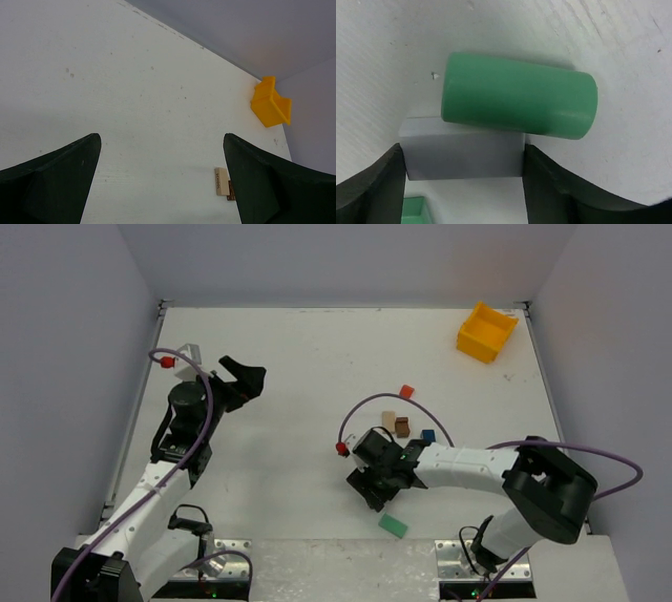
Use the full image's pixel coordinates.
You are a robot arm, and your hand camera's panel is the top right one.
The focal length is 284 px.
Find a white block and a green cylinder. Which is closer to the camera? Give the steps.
White block: pixel (462, 161), depth ≈ 13.8 cm
Green cylinder: pixel (518, 96), depth ≈ 10.9 cm
Depths: 10.9 < 13.8
Answer: green cylinder
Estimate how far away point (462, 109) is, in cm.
11.2
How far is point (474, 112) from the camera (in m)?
0.113
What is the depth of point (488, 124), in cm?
11.8
